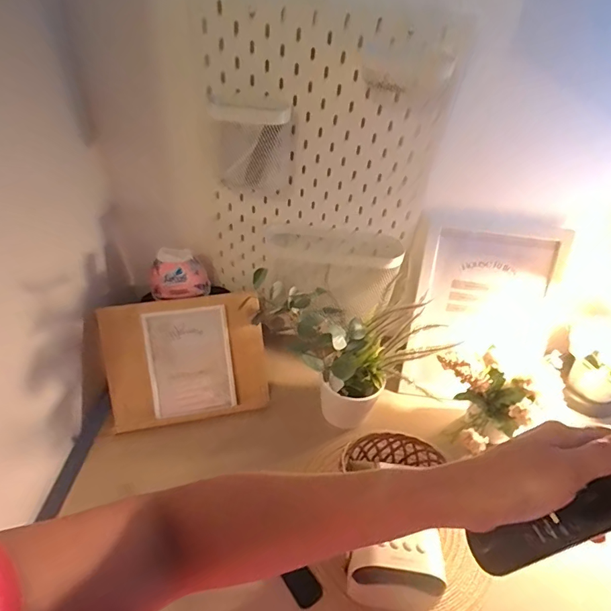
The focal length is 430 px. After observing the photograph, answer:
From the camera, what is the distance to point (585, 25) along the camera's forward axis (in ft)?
1.805

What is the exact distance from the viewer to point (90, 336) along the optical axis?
0.652m

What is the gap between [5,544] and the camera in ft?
0.775

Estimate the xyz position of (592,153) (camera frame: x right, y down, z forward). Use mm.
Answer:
(424, -224, 646)

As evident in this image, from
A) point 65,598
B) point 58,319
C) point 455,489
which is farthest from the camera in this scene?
point 58,319

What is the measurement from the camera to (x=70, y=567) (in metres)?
0.241

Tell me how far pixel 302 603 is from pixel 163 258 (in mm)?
542

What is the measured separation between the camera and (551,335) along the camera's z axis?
2.448ft

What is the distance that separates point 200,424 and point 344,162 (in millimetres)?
478

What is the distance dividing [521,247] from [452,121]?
0.804 ft

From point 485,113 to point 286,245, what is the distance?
35.8cm

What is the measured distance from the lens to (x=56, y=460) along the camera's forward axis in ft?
2.040

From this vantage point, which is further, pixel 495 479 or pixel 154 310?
pixel 154 310

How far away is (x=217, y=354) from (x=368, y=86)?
456 mm

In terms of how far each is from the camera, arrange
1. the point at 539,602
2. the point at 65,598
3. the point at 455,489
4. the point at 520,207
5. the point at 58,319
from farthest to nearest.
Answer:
1. the point at 520,207
2. the point at 58,319
3. the point at 539,602
4. the point at 455,489
5. the point at 65,598

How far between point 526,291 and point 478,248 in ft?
0.370

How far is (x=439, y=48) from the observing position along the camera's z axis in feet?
1.764

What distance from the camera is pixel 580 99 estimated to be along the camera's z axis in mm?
608

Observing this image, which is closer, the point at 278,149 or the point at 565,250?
the point at 278,149

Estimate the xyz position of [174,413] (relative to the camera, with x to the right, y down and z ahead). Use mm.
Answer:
(-215, 177, 701)

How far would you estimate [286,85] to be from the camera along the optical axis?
1.924 ft

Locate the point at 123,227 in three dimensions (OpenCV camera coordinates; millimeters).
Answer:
(-335, -143, 802)

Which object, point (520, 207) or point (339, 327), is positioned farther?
point (520, 207)
